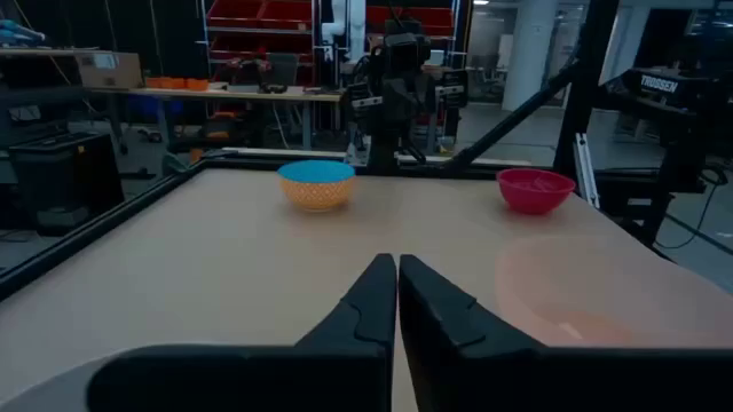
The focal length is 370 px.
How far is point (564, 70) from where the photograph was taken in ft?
2.18

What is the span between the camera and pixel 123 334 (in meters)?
0.32

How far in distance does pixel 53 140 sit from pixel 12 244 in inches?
24.26

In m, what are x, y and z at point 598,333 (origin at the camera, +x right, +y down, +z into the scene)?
(0.210, 0.114, 0.337)

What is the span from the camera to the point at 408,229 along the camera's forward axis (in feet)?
1.73

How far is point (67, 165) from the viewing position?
6.566 ft

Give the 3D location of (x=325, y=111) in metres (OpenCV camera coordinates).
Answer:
(-0.356, -0.804, 3.038)

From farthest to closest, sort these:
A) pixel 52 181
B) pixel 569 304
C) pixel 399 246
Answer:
pixel 52 181 > pixel 399 246 > pixel 569 304

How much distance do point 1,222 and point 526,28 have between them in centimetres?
480.9

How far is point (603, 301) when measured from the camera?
382mm

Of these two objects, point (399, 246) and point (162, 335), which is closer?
point (162, 335)

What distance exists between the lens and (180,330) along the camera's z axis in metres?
0.33

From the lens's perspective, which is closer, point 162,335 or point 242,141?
point 162,335

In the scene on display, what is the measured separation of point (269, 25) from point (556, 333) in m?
3.47

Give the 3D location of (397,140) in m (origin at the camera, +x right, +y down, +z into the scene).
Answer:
(0.056, -0.136, 0.728)

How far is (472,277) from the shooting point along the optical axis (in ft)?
1.37

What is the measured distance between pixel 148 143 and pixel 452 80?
3.91 meters

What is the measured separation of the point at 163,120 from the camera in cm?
282.8

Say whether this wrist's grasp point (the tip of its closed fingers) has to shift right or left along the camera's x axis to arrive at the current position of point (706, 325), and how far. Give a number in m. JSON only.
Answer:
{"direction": "right", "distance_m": 0.310}

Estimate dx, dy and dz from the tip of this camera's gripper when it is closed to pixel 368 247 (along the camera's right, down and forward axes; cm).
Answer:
(-1.2, 2.9, 36.4)

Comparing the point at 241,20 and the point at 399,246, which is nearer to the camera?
the point at 399,246

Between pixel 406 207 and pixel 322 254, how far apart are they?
0.19 metres

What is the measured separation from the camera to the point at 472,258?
457 mm

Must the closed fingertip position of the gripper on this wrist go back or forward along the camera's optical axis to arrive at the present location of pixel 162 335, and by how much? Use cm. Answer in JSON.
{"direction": "forward", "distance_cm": 20.9}

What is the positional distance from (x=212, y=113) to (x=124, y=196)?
0.88m

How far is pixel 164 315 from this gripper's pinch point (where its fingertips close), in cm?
31.9

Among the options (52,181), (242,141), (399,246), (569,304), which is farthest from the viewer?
(242,141)
